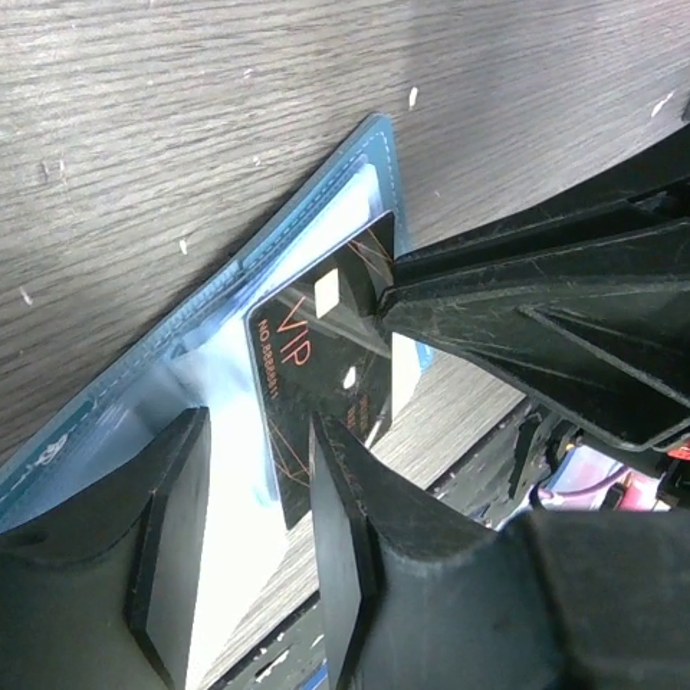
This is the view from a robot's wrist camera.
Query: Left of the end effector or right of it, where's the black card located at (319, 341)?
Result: right
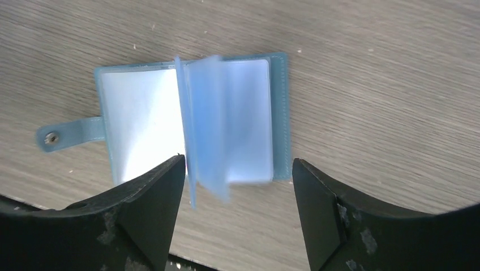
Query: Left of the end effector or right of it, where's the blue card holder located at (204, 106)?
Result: left
